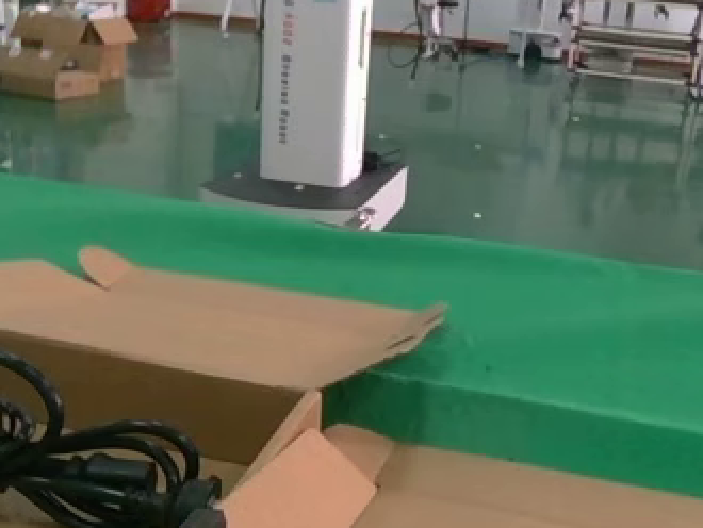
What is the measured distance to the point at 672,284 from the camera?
0.72 meters

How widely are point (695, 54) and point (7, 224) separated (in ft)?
18.39

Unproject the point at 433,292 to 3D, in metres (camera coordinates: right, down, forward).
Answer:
(0.070, 0.023, 0.703)

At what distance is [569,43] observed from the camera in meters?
5.86

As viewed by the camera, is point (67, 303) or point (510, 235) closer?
point (67, 303)

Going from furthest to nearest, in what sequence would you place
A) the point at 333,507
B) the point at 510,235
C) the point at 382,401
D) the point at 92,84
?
1. the point at 92,84
2. the point at 510,235
3. the point at 382,401
4. the point at 333,507

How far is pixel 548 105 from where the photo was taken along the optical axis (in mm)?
5115

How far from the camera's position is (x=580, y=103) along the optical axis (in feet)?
17.11

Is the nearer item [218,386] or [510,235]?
[218,386]

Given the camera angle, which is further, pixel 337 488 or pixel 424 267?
pixel 424 267

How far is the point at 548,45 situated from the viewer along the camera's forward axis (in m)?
6.11

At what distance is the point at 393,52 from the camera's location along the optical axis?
20.600 feet

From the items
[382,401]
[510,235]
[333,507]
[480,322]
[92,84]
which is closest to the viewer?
[333,507]

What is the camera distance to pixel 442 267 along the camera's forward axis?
751 mm

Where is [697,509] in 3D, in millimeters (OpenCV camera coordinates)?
(187, 133, 444)

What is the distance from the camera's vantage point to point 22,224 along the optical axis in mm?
821

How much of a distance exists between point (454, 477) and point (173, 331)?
0.730 feet

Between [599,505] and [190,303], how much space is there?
35.0 centimetres

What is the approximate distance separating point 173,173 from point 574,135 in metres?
2.17

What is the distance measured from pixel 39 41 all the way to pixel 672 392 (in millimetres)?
5118

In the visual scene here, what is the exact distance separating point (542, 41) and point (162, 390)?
20.050 ft

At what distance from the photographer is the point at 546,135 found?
14.686 feet

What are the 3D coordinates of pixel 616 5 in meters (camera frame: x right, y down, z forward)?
(1.916, -1.872, 5.735)
